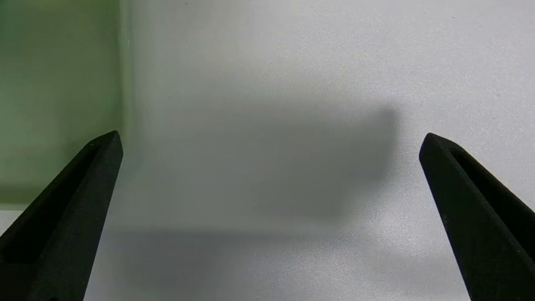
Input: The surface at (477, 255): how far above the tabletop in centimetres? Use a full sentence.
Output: Relative to the tabletop, the height of the surface at (477, 255) is 6.4 centimetres.
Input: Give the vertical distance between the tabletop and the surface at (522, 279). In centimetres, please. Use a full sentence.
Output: The surface at (522, 279) is 8.0 centimetres above the tabletop.
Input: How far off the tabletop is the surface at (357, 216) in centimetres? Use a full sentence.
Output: The surface at (357, 216) is 0.0 centimetres above the tabletop.
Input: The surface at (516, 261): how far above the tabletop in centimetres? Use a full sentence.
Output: The surface at (516, 261) is 7.8 centimetres above the tabletop.
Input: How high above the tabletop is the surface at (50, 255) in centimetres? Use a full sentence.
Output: Relative to the tabletop, the height of the surface at (50, 255) is 8.5 centimetres.
